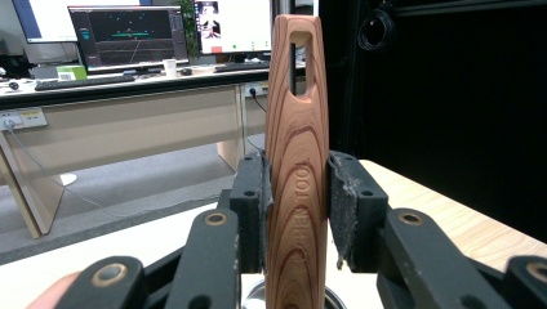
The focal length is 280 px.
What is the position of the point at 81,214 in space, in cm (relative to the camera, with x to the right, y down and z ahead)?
(-125.8, 39.3, 182.3)

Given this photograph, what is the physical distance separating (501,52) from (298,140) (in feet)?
4.07

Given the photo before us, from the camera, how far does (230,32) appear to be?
6.818ft

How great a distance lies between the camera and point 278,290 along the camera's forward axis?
106 mm

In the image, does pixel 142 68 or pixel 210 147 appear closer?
pixel 142 68

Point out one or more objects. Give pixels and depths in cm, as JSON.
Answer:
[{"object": "handle", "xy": [298, 160], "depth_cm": 9.8}]

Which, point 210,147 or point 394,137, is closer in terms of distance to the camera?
point 394,137

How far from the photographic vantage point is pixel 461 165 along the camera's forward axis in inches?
47.06

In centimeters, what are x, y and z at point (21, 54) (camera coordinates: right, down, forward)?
(-358.2, -142.3, 395.1)

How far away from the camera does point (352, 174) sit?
0.296ft

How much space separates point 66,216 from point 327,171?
7.236 ft

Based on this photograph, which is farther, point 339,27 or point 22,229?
point 22,229

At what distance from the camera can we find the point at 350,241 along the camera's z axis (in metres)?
0.08

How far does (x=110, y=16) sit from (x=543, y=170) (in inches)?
90.03

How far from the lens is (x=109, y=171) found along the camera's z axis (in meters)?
2.37

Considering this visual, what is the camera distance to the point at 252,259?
8.1 cm

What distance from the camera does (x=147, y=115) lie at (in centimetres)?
165.6

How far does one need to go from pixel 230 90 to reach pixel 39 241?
4.658ft
